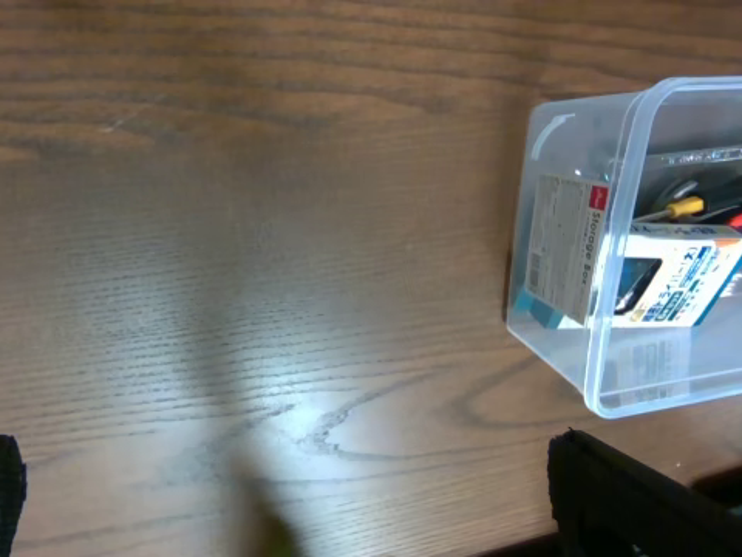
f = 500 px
Prompt: How much lateral travel brings the tool tip in line with the paper label at <572, 198> (centimeters)?
Response: 15.2 cm to the right

Prompt: Please say if the container at <640, 370> is on the left or right of the tool.
Response: right

Prompt: How far ahead, along the approach direction, is the container at <640, 370> from the gripper fingers (centimeters)?
Response: 20.1 cm

Prompt: How far to go forward till I'm level with the paper label at <572, 198> (centimeters)?
Response: 20.6 cm

